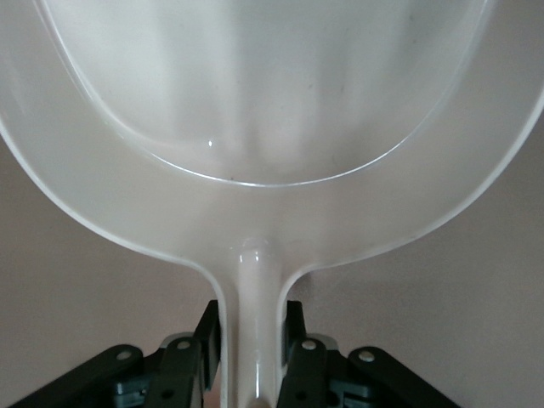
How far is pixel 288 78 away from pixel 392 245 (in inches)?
3.63

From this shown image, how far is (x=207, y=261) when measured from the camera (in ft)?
0.478

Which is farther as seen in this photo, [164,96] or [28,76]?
[164,96]

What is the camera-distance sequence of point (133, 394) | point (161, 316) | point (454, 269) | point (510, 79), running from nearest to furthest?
1. point (133, 394)
2. point (510, 79)
3. point (454, 269)
4. point (161, 316)

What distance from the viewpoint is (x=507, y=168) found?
17.5 cm

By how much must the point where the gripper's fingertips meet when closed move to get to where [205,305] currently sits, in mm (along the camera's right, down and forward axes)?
(-39, 7, 68)

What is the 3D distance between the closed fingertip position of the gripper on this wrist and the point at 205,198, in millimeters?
72

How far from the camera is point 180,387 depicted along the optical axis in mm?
88

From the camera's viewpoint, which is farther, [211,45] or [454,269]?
[454,269]

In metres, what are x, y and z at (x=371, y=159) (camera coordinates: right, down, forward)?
(0.051, -0.025, 0.172)

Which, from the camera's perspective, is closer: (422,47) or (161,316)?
(422,47)

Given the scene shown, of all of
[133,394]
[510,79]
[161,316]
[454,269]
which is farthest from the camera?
[161,316]

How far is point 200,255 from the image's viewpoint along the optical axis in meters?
0.146

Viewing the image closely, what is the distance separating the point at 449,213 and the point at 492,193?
7.7 cm

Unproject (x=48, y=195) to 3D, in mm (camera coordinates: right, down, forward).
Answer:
(-91, -5, 131)

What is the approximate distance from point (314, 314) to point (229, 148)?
0.421 ft

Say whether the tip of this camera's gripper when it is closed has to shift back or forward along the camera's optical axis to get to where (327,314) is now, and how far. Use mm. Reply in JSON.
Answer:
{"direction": "forward", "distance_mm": 63}

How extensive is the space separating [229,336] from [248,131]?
100 millimetres

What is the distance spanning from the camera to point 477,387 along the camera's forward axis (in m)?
0.246

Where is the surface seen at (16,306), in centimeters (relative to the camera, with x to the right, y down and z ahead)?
(-19.5, 7.5, 24.7)

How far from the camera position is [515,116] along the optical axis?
122mm

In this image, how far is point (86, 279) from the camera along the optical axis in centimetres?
23.0

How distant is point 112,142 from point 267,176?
0.080 meters

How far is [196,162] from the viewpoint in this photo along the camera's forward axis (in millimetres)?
178

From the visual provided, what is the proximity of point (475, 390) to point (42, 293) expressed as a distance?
1.089 ft

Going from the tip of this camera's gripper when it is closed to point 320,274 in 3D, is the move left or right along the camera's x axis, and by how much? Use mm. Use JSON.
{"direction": "right", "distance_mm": 40}

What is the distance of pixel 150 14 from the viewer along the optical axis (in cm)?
15.0
